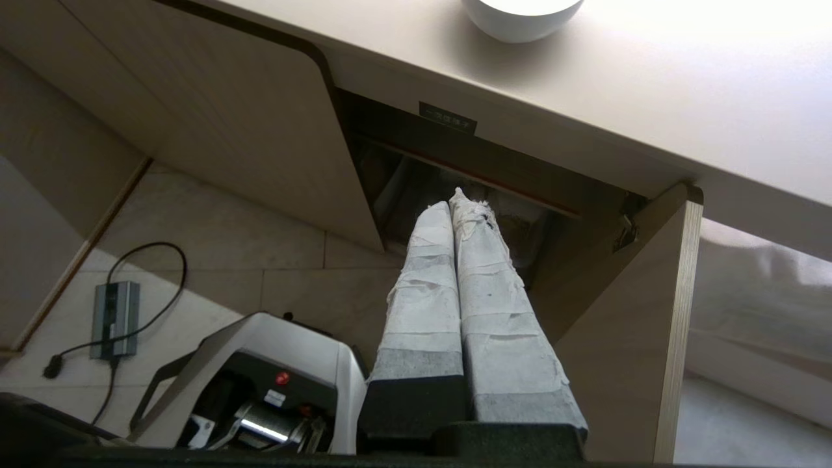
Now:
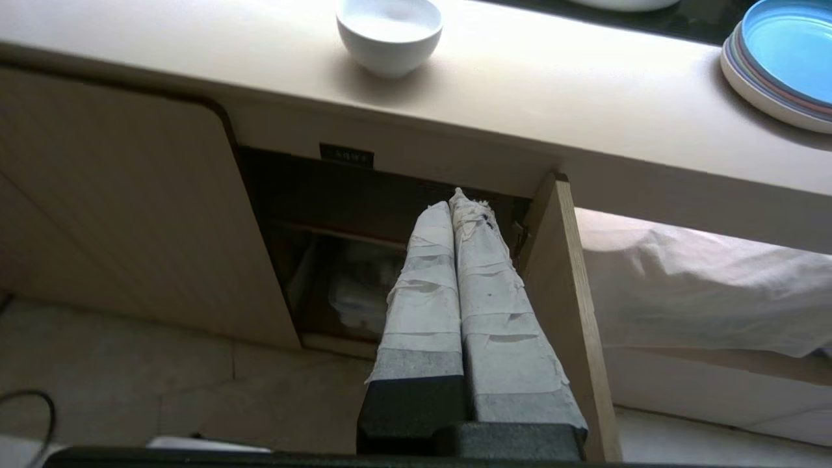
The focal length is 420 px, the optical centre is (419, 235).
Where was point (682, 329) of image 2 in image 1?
[796, 335]
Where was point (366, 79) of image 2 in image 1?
[480, 41]
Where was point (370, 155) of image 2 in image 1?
[473, 122]
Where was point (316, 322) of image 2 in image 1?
[401, 232]
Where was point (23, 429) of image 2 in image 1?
[165, 273]
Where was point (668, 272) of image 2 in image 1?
[803, 280]
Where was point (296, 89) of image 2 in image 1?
[398, 50]
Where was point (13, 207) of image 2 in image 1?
[144, 101]
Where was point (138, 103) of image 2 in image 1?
[239, 40]
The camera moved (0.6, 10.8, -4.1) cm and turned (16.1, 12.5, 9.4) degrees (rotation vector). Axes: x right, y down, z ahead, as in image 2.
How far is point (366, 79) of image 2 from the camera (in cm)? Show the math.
In image 1: (480, 41)
Lens distortion: small
Without the rotation = (480, 41) rotated by (-16.1, -12.5, -9.4) degrees = (366, 171)
Parallax in y = 171 - 79 = 92 px
Pixels from centre = 171 - 235 = -64 px
Depth = (focal length * move down - pixels from centre * move ahead) / parallax = (420 * 10.8 - (-64) * (-4.1)) / 92 = (4536 - 262.4) / 92 = 4273.6 / 92 = 46.5 cm
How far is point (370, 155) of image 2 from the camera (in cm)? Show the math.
In image 1: (473, 122)
Lens distortion: small
Without the rotation = (473, 122) rotated by (-16.1, -12.5, -9.4) degrees = (372, 243)
Parallax in y = 243 - 155 = 88 px
Pixels from centre = 243 - 235 = 8 px
Depth = (focal length * move down - pixels from centre * move ahead) / parallax = (420 * 10.8 - 8 * (-4.1)) / 88 = (4536 - (-32.8)) / 88 = 4568.8 / 88 = 51.9 cm
